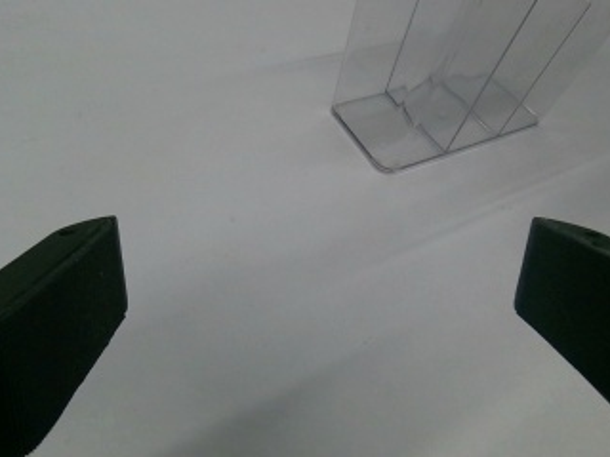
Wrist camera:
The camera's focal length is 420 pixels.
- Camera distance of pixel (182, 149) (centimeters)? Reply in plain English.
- 21.1 centimeters or so.
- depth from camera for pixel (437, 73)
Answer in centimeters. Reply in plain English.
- Approximately 17.8 centimeters.
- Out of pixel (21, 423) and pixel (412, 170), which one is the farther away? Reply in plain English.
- Pixel (412, 170) is further away.
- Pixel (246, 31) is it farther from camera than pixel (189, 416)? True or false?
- True
